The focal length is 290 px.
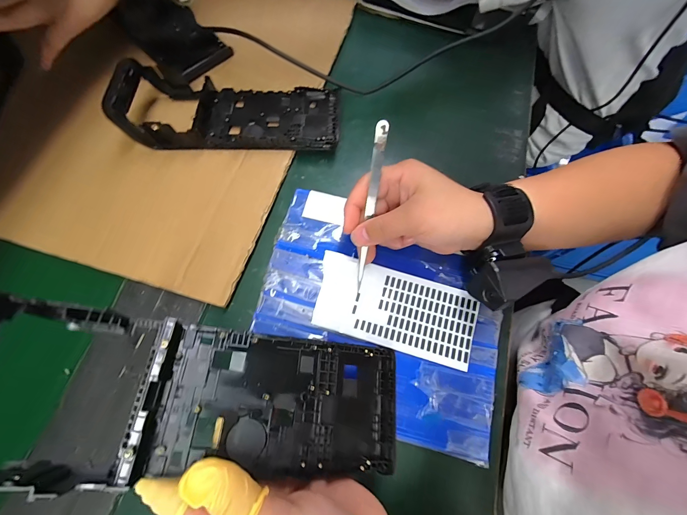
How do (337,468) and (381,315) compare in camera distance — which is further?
(381,315)

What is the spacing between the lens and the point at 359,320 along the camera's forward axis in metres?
0.244

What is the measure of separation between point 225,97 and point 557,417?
0.413 meters

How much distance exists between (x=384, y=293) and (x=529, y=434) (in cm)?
13.8

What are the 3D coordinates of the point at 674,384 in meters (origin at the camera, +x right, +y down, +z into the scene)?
(0.175, 0.067, 0.153)

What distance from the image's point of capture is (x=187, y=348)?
16.8cm

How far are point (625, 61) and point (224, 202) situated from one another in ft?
1.870

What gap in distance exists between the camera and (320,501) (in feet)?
0.450

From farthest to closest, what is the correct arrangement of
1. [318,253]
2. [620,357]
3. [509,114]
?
1. [509,114]
2. [318,253]
3. [620,357]

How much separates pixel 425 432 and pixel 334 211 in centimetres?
20.2

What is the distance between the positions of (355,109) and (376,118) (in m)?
0.025

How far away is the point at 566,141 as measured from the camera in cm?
56.6

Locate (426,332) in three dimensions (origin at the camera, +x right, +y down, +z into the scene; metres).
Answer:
(0.070, 0.063, 0.243)

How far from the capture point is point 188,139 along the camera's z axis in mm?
290

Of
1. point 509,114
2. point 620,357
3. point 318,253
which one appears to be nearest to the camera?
point 620,357

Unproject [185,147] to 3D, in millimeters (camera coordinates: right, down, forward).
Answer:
(-165, -115, 302)

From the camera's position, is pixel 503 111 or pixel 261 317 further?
pixel 503 111

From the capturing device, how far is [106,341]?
24.0cm

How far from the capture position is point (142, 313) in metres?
0.247

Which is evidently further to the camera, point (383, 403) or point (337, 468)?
point (383, 403)

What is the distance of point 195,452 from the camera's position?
15.3 cm

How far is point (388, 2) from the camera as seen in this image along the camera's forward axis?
37.7 centimetres

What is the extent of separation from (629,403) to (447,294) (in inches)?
4.93
